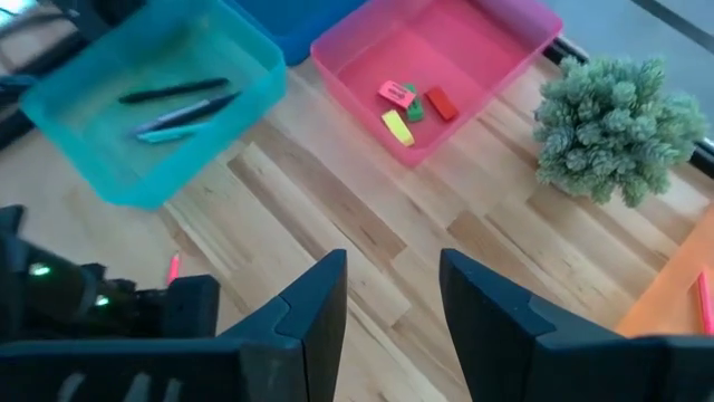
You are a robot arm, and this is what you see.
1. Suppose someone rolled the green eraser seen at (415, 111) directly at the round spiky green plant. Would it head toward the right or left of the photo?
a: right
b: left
a: right
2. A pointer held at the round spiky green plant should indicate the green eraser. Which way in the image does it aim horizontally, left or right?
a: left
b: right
a: left
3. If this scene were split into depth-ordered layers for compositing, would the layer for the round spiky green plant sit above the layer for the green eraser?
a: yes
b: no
a: yes
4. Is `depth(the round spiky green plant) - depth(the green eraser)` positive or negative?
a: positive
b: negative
b: negative
